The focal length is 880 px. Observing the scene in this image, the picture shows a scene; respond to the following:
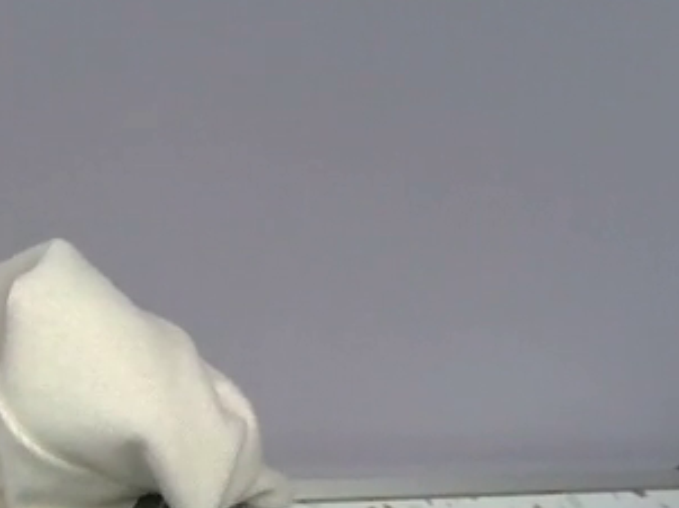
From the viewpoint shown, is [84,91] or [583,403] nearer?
[84,91]

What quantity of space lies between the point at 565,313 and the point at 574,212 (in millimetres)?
110

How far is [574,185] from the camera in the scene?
0.621 metres

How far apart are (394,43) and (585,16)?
0.372 feet

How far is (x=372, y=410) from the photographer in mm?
737

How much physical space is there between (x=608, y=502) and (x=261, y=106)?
58.6 centimetres

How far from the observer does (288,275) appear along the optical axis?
0.600m

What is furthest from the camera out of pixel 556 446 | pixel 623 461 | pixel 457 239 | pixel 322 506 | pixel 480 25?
pixel 623 461

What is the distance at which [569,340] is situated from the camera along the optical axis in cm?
74.7

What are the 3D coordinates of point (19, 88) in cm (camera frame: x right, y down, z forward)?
(-16.6, -8.6, 45.3)

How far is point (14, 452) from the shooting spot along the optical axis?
13.4 centimetres

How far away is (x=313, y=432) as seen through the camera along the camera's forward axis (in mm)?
735

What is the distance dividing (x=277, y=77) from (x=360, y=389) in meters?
0.304

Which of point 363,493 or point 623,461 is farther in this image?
point 623,461

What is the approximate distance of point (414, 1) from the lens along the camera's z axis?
19.31 inches

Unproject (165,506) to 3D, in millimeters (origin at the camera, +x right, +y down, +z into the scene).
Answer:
(-26, 38, 128)

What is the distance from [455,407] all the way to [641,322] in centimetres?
16.8

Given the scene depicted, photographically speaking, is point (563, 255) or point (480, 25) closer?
point (480, 25)

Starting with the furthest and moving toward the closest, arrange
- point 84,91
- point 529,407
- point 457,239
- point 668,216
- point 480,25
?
point 529,407 > point 668,216 > point 457,239 > point 480,25 > point 84,91

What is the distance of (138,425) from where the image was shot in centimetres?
13.0

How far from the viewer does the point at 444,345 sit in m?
0.702

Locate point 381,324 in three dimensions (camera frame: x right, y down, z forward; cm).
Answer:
(3.0, 5.4, 66.4)

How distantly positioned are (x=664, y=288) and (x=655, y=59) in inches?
9.06
